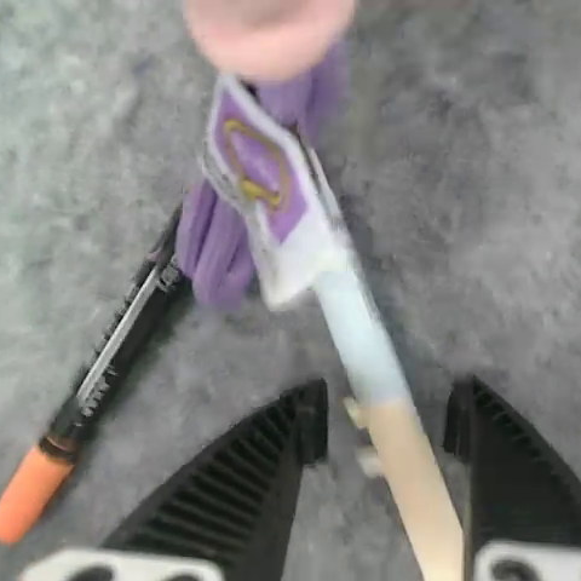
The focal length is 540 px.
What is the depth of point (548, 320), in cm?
13.1
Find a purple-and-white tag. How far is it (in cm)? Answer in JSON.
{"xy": [260, 182], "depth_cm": 11.3}
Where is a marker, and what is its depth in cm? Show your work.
Position in the image: (102, 362)
Edges: (0, 542), (172, 260)
Span in pixels = √((172 − 0)² + (542 − 260)²) = 330 px
True span ≈ 8.0 cm
Depth = focal length × true span / span in pixels = 540 × 8.0 / 330 = 13.1 cm
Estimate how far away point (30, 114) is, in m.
0.138
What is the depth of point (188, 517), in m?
0.086
